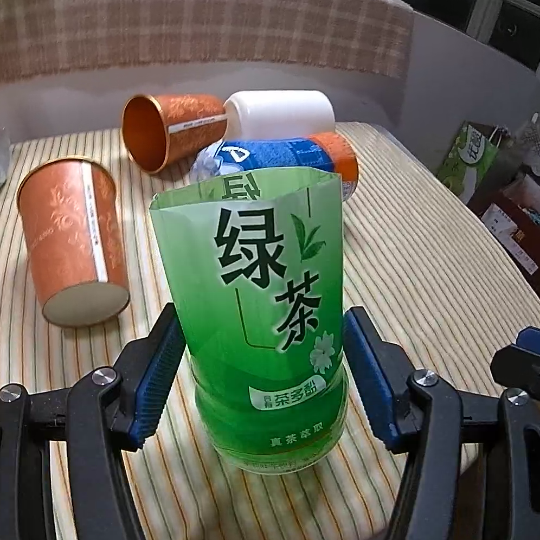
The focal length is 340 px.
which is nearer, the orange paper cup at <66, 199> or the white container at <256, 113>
the orange paper cup
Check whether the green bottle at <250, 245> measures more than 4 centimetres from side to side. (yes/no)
yes
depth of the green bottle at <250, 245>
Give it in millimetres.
around 83 millimetres
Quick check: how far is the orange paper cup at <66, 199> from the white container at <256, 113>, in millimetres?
around 182 millimetres
